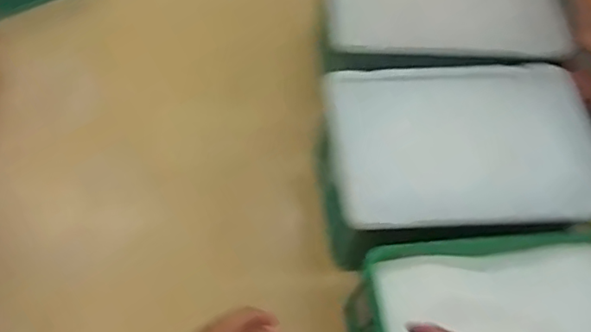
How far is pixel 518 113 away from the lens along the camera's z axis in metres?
1.632

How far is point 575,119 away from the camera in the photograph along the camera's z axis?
1620mm

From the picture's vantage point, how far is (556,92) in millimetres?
1625

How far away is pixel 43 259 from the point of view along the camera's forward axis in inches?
71.41

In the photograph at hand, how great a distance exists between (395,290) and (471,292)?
0.584 ft

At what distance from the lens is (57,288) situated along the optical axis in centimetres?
182.8

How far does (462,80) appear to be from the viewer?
1.624 m

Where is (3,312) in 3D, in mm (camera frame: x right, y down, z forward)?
(-906, 456, 1711)

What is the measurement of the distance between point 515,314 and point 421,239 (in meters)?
0.264

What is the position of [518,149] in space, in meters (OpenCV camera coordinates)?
(0.595, -0.043, 1.652)

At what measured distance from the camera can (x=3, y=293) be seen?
1.725m

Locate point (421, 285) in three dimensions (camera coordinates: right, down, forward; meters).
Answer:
(0.284, 0.280, 1.384)

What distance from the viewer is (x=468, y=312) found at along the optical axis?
54.51 inches

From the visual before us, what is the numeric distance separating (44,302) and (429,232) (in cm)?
122.1

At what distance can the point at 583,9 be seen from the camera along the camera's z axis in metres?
1.660

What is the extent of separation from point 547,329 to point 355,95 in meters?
0.730
